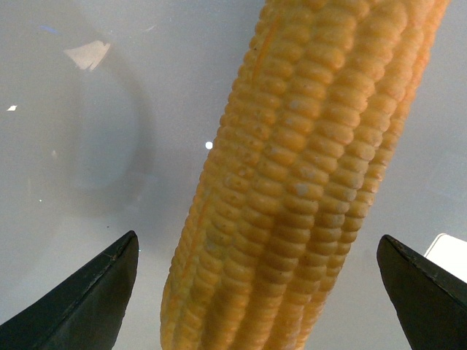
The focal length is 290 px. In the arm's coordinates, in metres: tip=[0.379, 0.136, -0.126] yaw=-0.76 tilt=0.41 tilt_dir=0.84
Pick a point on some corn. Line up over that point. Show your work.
Corn: pixel (292, 183)
Spot straight below the gripper: (256, 243)
Offset right in the image ≈ 0.006 m
Offset up in the image ≈ 0.025 m
Image right, in the arm's axes = (cos(yaw), sin(yaw)) = (cos(-0.76), sin(-0.76)) = (0.725, -0.689)
Image up, in the arm's axes = (-sin(yaw), cos(yaw)) = (0.689, 0.725)
Move = offset right × image right + offset up × image up = 0.006 × (0.725, -0.689) + 0.025 × (0.689, 0.725) = (0.022, 0.014) m
Target = tip + move = (0.379, 0.136) + (0.022, 0.014) = (0.401, 0.150) m
Length of the move = √(0.022² + 0.014²) = 0.026 m
Already lined up (within 0.02 m)? 0.026 ≥ 0.02, so no
